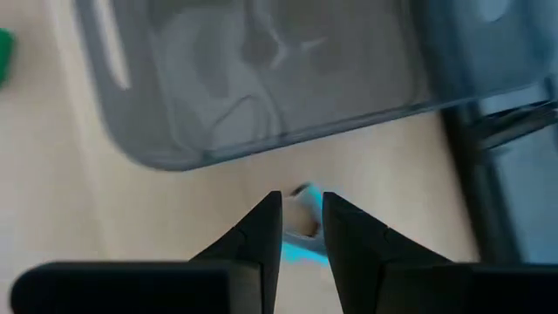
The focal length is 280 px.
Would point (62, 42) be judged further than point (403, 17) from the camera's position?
No

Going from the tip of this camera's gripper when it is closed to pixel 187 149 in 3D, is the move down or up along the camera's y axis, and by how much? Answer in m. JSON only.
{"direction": "up", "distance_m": 0.022}

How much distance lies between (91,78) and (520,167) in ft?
0.936

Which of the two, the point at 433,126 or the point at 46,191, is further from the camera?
the point at 433,126

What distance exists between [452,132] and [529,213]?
2.94 inches

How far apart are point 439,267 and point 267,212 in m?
0.050

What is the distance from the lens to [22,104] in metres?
0.166

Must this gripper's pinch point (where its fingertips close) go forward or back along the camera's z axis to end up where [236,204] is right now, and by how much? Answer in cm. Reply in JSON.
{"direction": "forward", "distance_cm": 7.3}

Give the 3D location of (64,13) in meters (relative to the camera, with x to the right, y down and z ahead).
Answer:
(-0.132, -0.088, 0.173)

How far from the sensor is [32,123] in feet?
0.546

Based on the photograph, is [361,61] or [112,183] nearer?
[112,183]

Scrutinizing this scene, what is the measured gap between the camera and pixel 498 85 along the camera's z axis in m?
0.182

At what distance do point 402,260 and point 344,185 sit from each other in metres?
0.137

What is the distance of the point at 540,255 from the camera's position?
0.636 ft

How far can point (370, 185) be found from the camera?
0.197 m

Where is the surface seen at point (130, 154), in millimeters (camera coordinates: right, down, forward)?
(-91, -1, 174)

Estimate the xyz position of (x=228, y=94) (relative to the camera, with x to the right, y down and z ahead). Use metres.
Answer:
(-0.032, -0.040, 0.186)

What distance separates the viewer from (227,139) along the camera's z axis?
18.4cm

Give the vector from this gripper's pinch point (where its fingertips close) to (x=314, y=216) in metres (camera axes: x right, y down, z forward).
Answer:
(0.013, 0.022, 0.080)

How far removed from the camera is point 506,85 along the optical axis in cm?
18.0

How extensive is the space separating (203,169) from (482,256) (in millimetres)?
207

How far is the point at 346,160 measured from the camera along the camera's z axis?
7.70 inches

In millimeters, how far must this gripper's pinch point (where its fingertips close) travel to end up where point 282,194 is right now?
79

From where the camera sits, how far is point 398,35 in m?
0.205

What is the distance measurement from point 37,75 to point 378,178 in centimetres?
22.6
